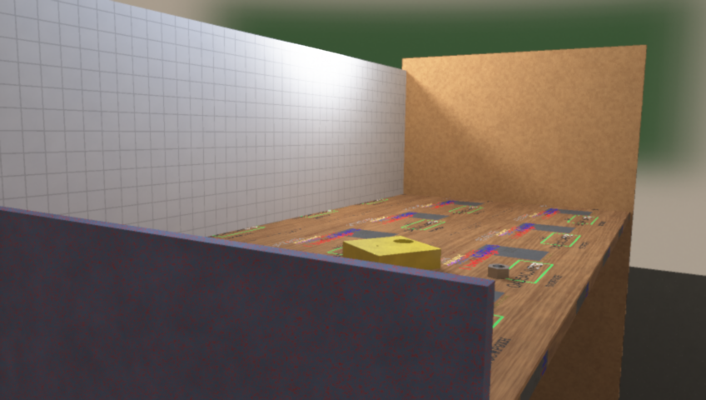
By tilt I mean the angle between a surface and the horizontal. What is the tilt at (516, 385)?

about 1°

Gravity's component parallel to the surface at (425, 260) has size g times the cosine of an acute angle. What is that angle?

about 0°

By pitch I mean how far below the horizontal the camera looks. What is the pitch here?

about 7°

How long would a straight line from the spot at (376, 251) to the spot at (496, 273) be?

about 9.3 inches

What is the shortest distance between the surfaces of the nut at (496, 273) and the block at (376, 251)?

about 3.9 inches

